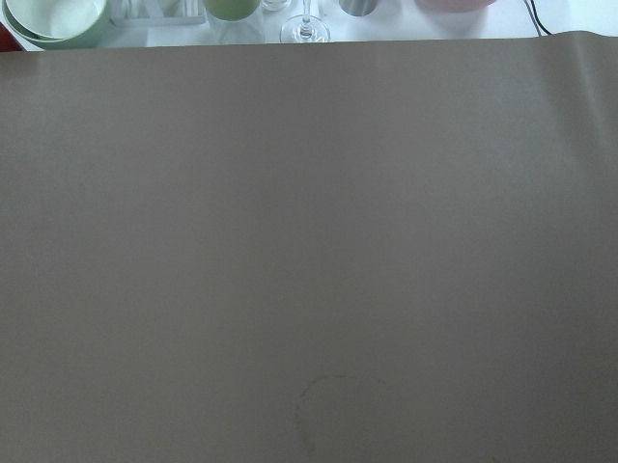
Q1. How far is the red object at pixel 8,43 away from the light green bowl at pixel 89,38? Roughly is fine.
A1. 4 inches

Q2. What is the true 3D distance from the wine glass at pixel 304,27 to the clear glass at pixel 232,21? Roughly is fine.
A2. 5 inches

